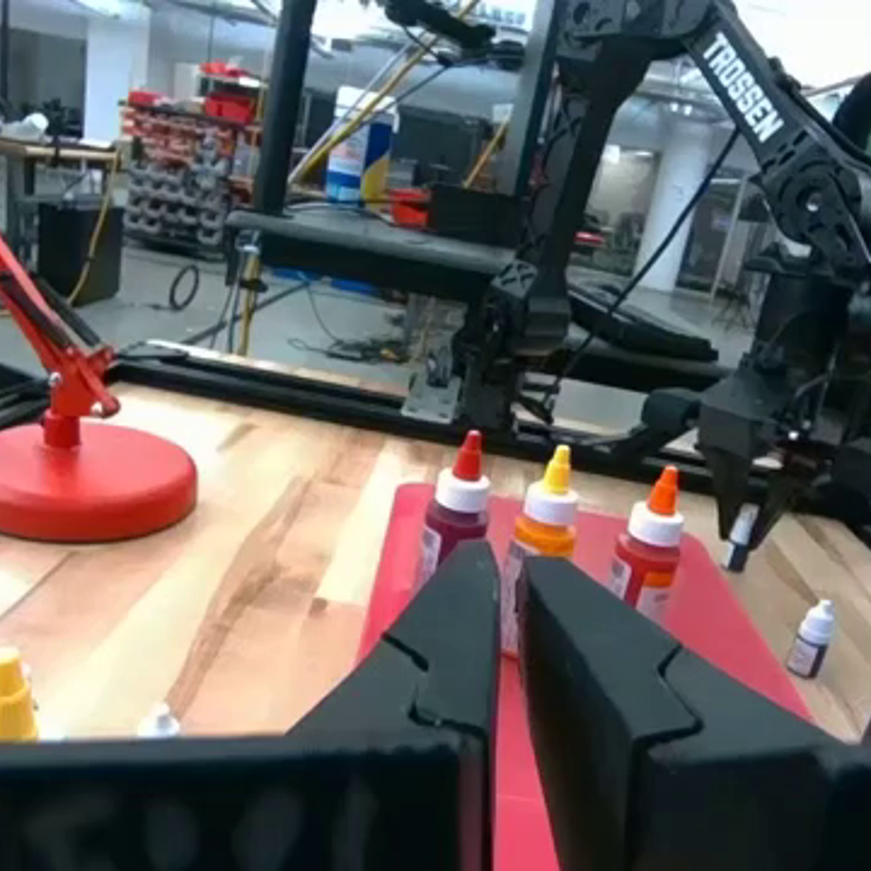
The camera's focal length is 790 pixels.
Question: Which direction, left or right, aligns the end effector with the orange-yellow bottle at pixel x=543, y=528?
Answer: Should be right.

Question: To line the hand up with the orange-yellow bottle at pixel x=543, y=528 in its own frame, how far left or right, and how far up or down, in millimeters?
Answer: Go 41 millimeters to the right and 130 millimeters down.

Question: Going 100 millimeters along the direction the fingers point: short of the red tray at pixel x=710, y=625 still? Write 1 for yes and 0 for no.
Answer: 1

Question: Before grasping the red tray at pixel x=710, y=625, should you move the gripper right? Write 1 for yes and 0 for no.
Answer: 1

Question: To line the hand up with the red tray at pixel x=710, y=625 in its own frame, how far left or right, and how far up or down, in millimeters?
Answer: The alignment correction needed for the red tray at pixel x=710, y=625 in the end effector's frame is 150 millimeters to the right and 210 millimeters down.

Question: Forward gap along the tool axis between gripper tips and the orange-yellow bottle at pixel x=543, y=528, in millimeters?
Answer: 281 millimeters ahead.

